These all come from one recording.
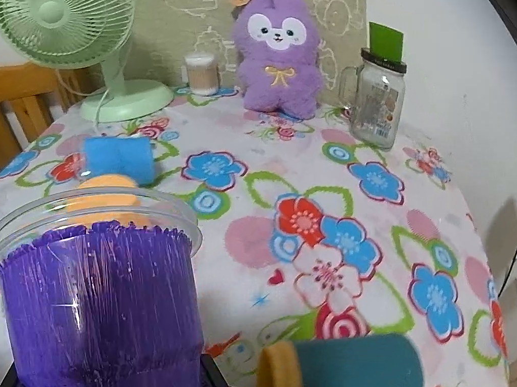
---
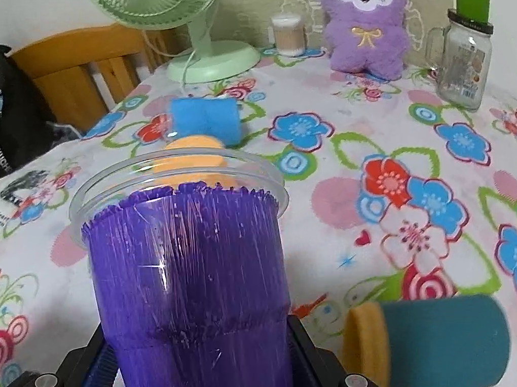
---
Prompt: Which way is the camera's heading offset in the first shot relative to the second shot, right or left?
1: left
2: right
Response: 2

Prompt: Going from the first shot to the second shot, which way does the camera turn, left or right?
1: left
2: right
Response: 1

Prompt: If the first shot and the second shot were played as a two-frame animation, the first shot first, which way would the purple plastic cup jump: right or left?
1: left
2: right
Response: 2

